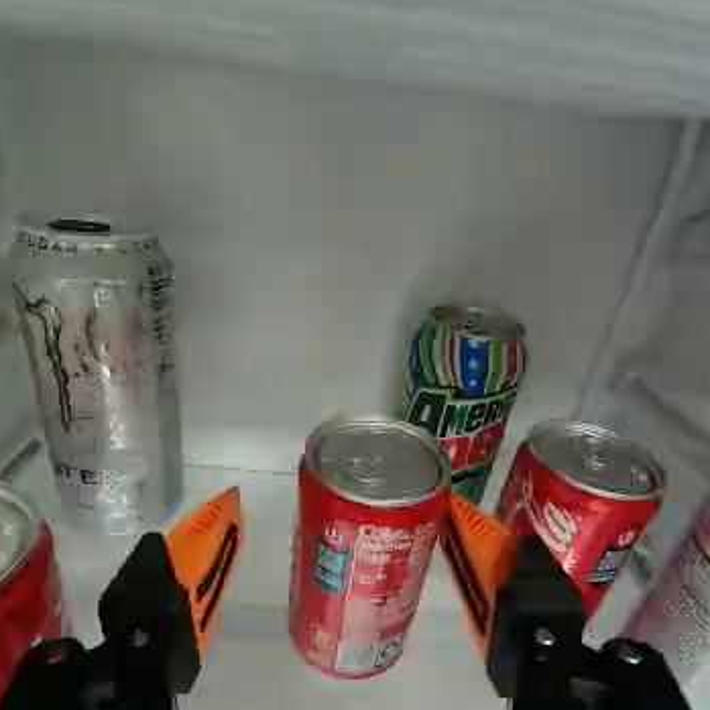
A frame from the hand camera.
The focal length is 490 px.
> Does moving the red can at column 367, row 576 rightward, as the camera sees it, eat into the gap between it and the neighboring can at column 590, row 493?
Yes.
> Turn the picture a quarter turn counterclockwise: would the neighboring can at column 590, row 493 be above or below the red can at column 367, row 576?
Above.
